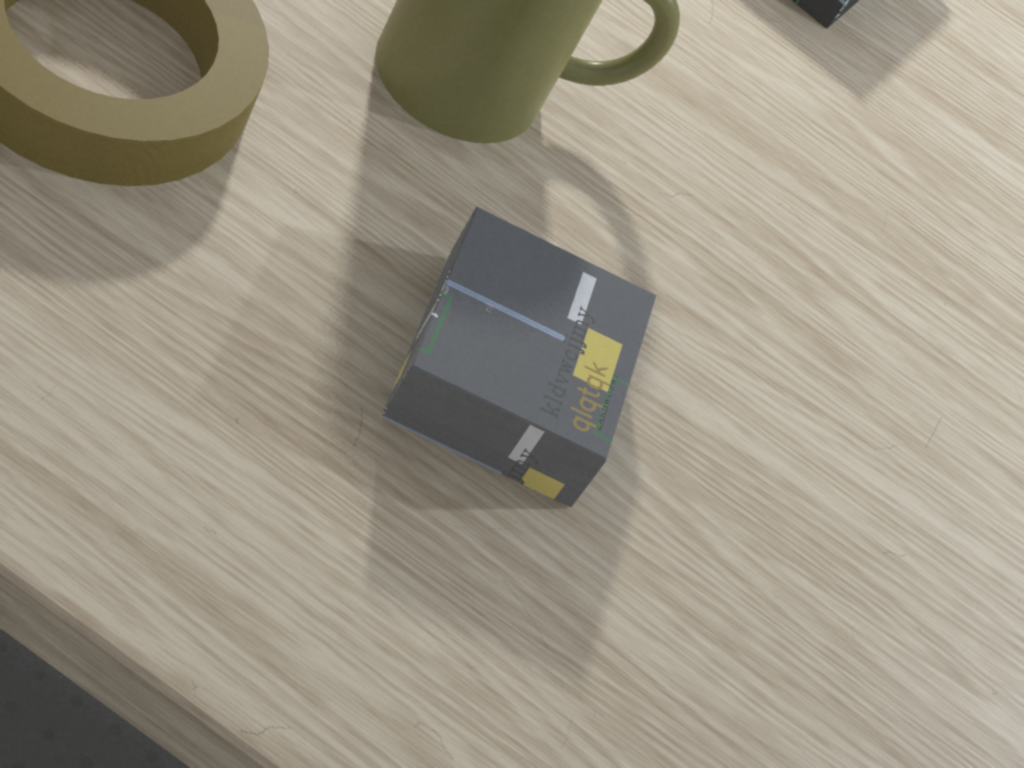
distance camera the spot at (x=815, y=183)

Close to 0.838 m.

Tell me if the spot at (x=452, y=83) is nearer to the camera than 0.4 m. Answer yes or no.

No

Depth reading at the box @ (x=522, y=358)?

Its depth is about 0.676 m.

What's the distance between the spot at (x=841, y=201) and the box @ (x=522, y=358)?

Somewhere around 0.220 m.

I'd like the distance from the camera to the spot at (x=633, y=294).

I'd estimate 0.714 m.

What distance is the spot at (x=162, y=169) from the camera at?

I'd estimate 0.694 m.

